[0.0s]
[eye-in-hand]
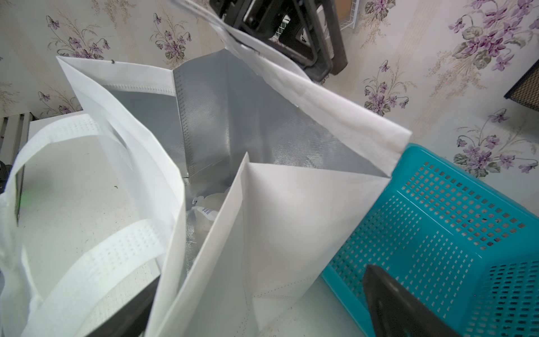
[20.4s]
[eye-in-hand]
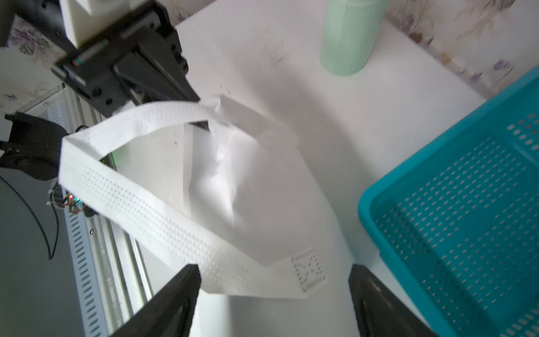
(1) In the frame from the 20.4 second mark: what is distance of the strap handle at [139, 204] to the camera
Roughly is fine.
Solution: The strap handle at [139, 204] has a depth from the camera of 111 mm.
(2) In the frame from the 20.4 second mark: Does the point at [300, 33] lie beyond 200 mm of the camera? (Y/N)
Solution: Y
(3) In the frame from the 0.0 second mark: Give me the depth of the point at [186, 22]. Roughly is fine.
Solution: The camera depth at the point at [186, 22] is 602 mm.
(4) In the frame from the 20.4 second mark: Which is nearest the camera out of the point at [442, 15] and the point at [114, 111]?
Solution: The nearer to the camera, of the point at [442, 15] and the point at [114, 111], is the point at [114, 111].
